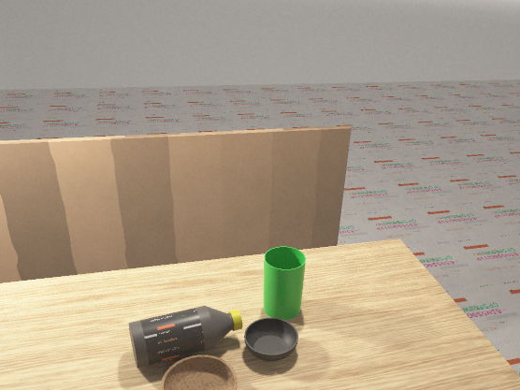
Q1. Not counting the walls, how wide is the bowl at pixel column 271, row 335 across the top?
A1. 7.7 centimeters

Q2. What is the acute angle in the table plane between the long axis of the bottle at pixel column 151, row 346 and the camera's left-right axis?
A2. 21°

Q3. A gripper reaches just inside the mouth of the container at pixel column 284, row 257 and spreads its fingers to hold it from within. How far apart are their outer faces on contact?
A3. 6.4 centimeters

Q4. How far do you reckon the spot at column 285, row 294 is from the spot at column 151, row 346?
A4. 21.9 centimeters

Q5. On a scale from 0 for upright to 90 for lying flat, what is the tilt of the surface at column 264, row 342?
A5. 90°

